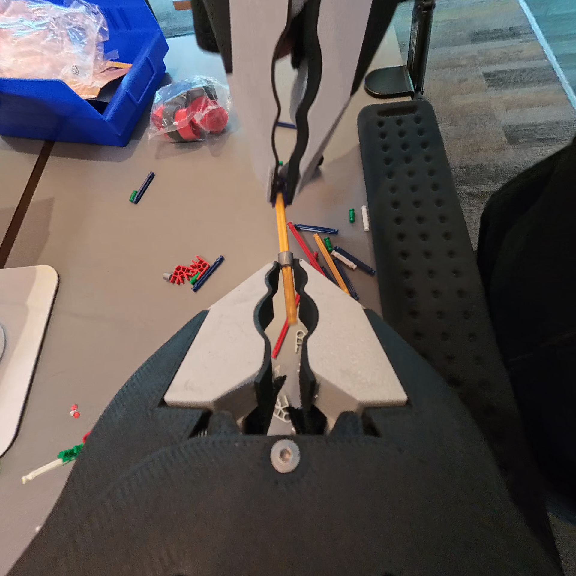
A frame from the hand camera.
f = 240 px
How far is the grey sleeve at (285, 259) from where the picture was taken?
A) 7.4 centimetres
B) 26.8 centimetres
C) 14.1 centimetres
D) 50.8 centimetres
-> C
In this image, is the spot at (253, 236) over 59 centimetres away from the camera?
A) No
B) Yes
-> A
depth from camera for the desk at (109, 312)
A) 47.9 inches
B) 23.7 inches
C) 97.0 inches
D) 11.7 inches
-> D
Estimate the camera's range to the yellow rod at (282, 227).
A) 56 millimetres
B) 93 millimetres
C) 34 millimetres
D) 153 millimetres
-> D
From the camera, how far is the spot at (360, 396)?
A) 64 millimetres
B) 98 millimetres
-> A
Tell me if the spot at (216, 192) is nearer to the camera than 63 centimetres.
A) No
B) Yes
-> B
